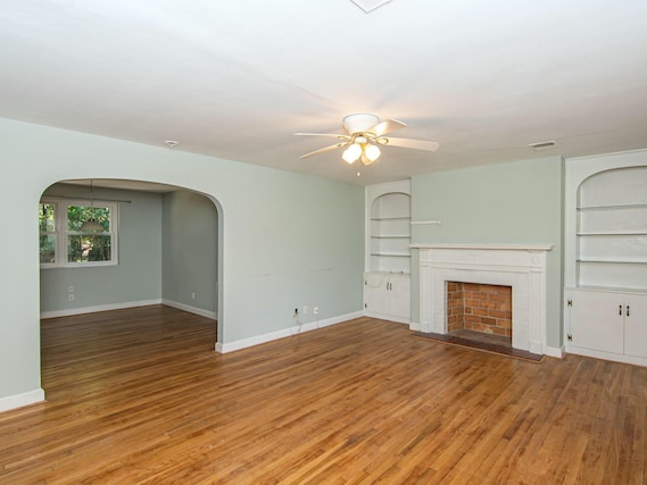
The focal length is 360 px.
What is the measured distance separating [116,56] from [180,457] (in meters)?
2.55

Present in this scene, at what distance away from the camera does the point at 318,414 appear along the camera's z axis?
3104 millimetres

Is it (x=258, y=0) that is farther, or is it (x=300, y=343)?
(x=300, y=343)

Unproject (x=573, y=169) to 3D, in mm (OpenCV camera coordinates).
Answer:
(3170, -921, 4563)

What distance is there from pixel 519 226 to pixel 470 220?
0.65 metres

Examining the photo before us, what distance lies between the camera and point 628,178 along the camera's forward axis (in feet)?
14.6

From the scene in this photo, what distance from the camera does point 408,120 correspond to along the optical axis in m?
3.07

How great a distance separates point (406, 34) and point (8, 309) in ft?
12.4

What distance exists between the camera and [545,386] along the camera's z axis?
361 centimetres

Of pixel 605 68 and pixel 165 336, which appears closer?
pixel 605 68

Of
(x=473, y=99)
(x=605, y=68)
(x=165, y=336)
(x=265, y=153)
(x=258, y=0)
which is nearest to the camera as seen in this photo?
(x=258, y=0)

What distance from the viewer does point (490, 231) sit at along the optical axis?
5.02 meters

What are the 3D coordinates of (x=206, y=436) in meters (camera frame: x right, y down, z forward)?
(-0.88, 1.46, 2.75)

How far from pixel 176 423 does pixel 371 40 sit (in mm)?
3073

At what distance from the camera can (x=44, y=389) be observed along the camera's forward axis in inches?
141

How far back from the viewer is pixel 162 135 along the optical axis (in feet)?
11.8

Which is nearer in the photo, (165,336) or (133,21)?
(133,21)

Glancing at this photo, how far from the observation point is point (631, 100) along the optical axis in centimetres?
264

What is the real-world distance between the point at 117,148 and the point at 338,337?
3705mm

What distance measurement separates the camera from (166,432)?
282 centimetres

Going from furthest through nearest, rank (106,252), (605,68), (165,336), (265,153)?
(106,252) → (165,336) → (265,153) → (605,68)

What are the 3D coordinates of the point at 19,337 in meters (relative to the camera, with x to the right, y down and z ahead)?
(-2.66, 0.84, 3.23)

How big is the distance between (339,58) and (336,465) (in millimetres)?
2538
